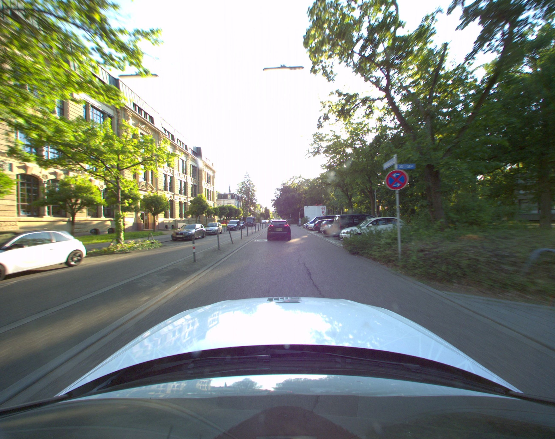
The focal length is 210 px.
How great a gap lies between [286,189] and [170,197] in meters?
37.8

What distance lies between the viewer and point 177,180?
1643 inches

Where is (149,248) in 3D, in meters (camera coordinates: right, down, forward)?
(-8.04, 1.82, 12.68)

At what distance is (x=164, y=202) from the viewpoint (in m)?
25.1

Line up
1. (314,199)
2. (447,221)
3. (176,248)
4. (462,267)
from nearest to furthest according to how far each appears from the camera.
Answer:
1. (462,267)
2. (447,221)
3. (176,248)
4. (314,199)

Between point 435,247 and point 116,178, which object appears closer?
point 435,247

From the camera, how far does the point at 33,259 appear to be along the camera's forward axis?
260 inches

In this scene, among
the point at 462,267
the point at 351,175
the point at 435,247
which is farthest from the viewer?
the point at 351,175

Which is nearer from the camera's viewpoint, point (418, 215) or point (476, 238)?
point (476, 238)

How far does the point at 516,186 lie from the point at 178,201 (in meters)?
45.7

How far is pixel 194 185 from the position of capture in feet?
168

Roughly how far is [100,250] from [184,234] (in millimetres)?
6554

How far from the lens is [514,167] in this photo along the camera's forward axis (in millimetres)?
14740

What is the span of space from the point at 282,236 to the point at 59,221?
69.7ft

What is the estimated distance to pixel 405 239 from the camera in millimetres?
6600

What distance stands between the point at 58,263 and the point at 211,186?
5439 centimetres

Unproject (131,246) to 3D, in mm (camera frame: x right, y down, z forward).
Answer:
(-8673, 1600, 12005)

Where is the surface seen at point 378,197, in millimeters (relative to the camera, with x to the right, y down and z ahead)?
(17273, -3676, 36888)

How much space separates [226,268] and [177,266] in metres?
1.75

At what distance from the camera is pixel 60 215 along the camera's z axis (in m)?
20.6

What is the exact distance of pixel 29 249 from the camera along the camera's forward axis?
6.54m

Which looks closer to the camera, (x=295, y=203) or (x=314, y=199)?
(x=314, y=199)

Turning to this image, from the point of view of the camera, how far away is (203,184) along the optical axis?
172 ft
